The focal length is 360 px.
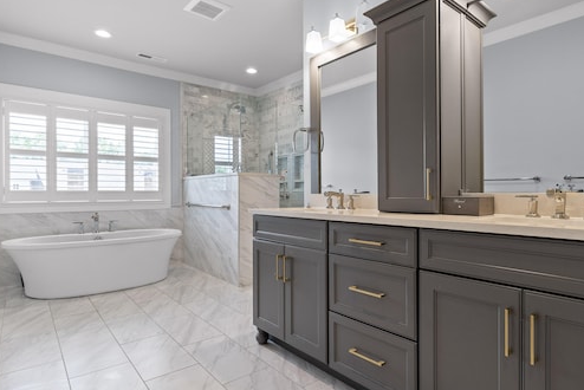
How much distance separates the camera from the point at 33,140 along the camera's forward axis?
4331mm

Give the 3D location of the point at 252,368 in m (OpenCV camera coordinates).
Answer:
(-0.22, 0.99, 2.08)

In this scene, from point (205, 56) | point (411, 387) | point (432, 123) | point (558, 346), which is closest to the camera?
point (558, 346)

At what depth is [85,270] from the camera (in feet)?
12.2

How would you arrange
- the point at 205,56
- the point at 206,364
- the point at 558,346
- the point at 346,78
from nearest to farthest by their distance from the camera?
the point at 558,346 → the point at 206,364 → the point at 346,78 → the point at 205,56

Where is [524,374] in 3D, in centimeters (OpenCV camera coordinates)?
(74, 57, 106)

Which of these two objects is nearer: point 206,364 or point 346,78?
point 206,364

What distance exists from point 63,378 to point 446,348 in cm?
201

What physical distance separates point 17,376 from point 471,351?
92.9 inches

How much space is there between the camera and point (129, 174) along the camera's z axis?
4.89 meters

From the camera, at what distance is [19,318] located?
3102 mm

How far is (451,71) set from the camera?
68.4 inches

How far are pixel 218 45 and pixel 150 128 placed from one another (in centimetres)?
155

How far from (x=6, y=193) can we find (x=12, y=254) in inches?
37.8

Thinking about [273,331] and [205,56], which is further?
[205,56]

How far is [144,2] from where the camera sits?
339cm

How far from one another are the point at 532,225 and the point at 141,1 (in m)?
3.60

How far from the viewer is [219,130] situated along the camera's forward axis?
208 inches

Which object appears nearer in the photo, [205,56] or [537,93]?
[537,93]

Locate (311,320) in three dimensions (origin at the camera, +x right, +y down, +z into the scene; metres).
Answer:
(0.11, 0.69, 1.95)

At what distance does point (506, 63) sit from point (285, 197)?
2640 mm

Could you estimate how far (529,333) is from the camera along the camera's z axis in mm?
1053

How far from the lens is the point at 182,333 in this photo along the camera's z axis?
2642 millimetres
